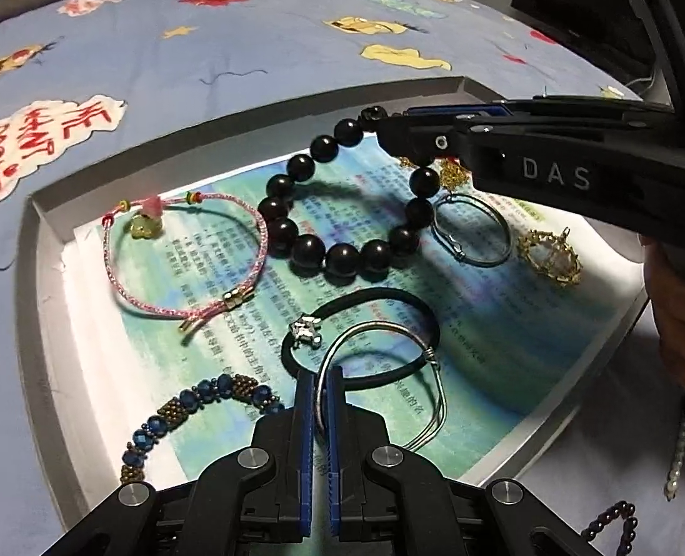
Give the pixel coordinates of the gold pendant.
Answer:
[552, 256]

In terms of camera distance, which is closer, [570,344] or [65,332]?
[65,332]

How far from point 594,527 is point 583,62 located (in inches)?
34.56

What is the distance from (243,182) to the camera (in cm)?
19.3

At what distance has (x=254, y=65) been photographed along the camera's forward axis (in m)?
0.300

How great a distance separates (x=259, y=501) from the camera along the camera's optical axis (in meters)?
0.066

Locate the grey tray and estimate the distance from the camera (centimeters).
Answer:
(37,275), 12.0 centimeters

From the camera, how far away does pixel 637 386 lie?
143mm

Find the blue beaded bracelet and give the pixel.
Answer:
(202,412)

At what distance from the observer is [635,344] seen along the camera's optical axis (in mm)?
158

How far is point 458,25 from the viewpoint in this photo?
0.544 meters

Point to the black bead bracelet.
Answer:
(339, 212)

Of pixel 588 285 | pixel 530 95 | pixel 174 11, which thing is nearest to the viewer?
pixel 588 285

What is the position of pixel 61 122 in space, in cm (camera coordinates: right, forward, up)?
(-21.2, 21.8, 12.1)

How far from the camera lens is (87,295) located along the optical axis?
0.139 metres

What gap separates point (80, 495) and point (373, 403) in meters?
0.100

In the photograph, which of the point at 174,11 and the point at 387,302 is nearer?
the point at 387,302

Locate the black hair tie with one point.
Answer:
[369, 295]

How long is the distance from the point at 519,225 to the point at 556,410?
12.5 cm

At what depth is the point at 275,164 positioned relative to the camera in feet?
0.672

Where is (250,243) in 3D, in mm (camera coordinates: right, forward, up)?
(-41, 168, 15)

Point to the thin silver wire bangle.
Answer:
(384, 375)

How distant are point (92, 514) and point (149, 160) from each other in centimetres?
16.0
